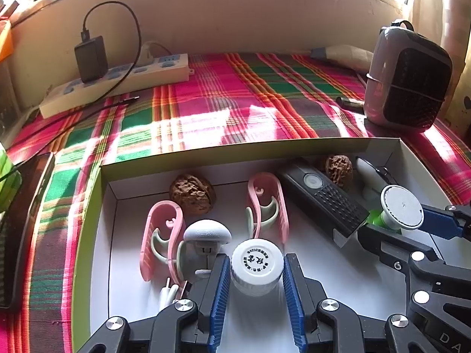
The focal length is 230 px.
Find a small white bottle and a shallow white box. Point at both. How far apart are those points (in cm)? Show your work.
Small white bottle: pixel (256, 274), depth ≈ 10.8 cm
Shallow white box: pixel (102, 210), depth ≈ 12.3 cm
Offset in the image plane ≈ 10.1 cm
Depth offset = 12.3 - 10.8 = 1.5 cm
Straight-line distance = √(offset in the image plane² + depth offset²) = √(10.1² + 1.5²) = 10.2 cm
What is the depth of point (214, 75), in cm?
31.1
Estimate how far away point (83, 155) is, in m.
0.18
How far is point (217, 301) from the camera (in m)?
0.08
